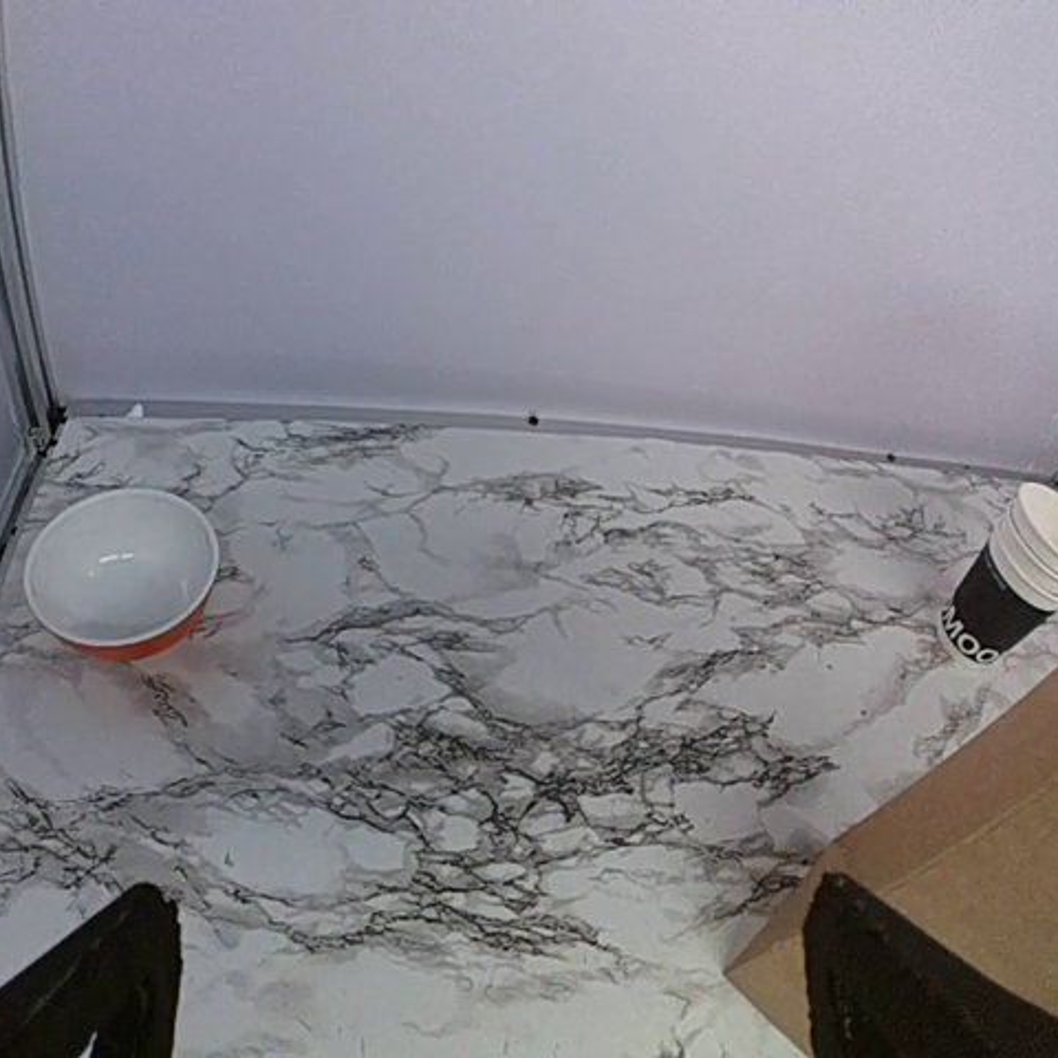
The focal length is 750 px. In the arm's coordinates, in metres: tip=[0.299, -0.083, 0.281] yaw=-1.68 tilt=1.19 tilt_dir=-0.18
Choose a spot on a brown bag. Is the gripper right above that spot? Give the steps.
Brown bag: pixel (1032, 849)
Going straight down, the gripper lands at: (386, 1051)
Offset right in the image ≈ 0.182 m
Offset up in the image ≈ 0.024 m
Image right, in the arm's axes = (cos(yaw), sin(yaw)) = (cos(-1.68), sin(-1.68)) = (-0.109, -0.994)
Image up, in the arm's axes = (-sin(yaw), cos(yaw)) = (0.994, -0.109)
Move = offset right × image right + offset up × image up = 0.182 × (-0.109, -0.994) + 0.024 × (0.994, -0.109) = (0.004, -0.184) m
New position = tip + move = (0.299, -0.083) + (0.004, -0.184) = (0.303, -0.267) m
Length of the move = √(0.004² + (-0.184)²) = 0.184 m
Lined up (within 0.02 m)? 0.184 ≥ 0.02, so no
